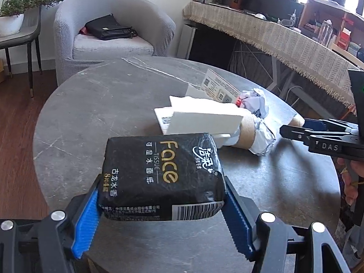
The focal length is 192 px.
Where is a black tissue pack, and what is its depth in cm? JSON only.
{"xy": [161, 174], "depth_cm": 10.2}
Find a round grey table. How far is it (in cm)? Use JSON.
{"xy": [89, 134], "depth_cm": 20.1}
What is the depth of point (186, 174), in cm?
10.2
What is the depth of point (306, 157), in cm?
23.5
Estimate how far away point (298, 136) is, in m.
0.208
